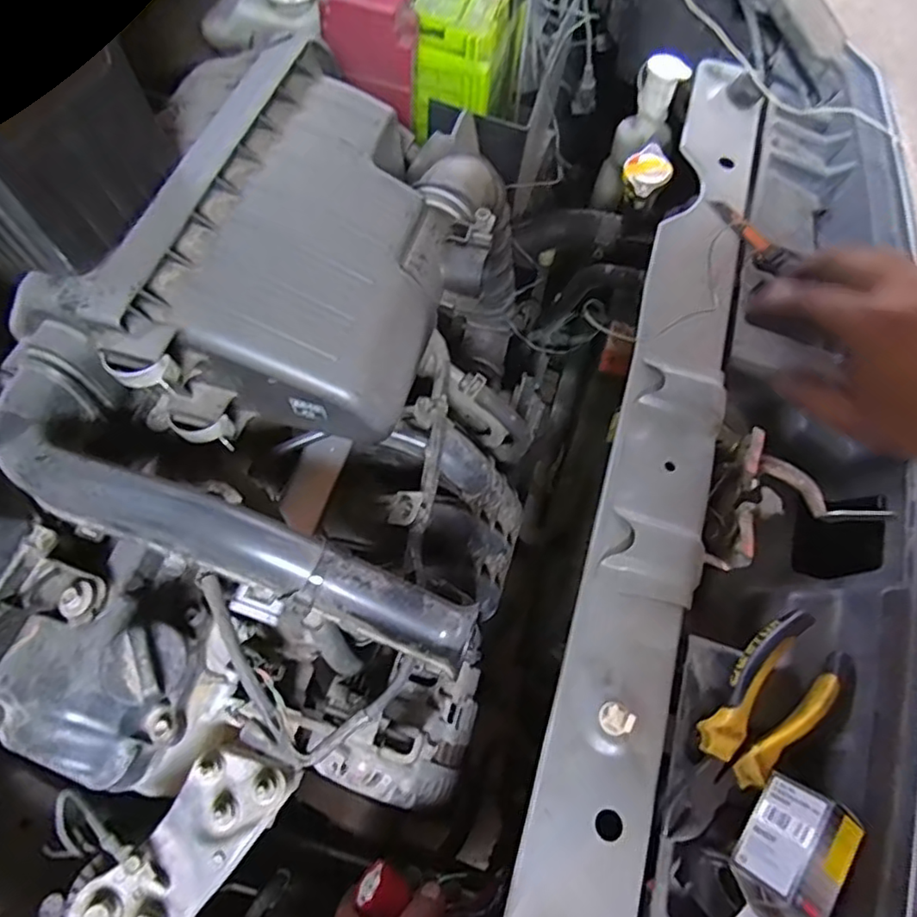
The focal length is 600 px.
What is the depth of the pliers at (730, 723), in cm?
35.7
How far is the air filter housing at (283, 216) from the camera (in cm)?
39.7
